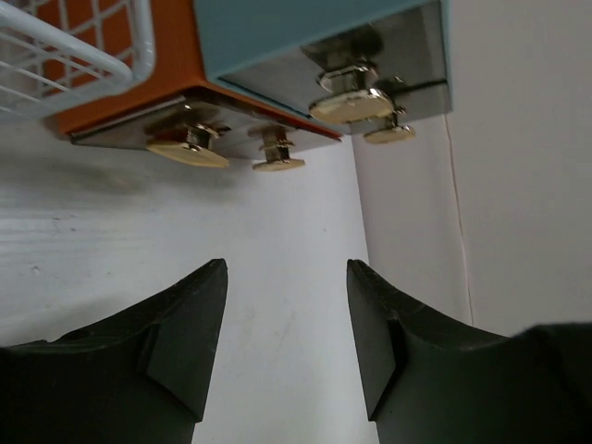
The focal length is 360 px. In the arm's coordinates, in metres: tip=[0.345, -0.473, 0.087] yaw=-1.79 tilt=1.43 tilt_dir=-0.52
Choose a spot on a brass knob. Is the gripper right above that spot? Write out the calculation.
Brass knob: pixel (276, 145)
Spot straight below the gripper: (149, 282)
Error right in the picture ≈ 0.038 m
Error up in the picture ≈ 0.086 m
Picture right, in the arm's axes = (cos(yaw), sin(yaw)) = (cos(-1.79), sin(-1.79)) = (-0.217, -0.976)
Picture up, in the arm's axes = (-sin(yaw), cos(yaw)) = (0.976, -0.217)
Move = error right · picture right + error up · picture up = 0.038 · (-0.217, -0.976) + 0.086 · (0.976, -0.217) = (0.076, -0.056) m
Target = tip + move = (0.345, -0.473) + (0.076, -0.056) = (0.421, -0.529) m
Length of the move = √(0.076² + (-0.056)²) = 0.094 m
Lined up (within 0.02 m)? 0.094 ≥ 0.02, so no
